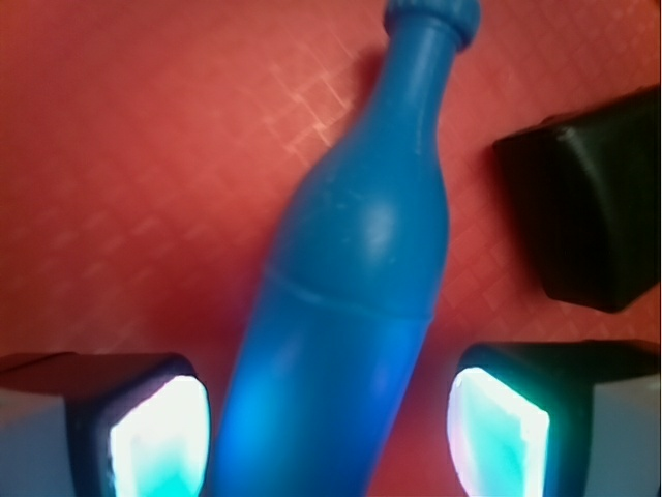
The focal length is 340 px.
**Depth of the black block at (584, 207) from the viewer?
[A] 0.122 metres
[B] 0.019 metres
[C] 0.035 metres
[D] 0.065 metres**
D

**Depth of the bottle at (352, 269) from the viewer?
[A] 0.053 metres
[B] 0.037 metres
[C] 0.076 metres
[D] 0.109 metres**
A

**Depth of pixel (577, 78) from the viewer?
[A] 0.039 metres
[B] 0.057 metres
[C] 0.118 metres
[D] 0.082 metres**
D

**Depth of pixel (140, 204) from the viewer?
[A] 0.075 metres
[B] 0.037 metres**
A

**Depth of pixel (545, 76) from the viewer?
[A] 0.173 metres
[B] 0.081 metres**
B

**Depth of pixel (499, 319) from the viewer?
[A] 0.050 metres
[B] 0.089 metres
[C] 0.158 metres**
B

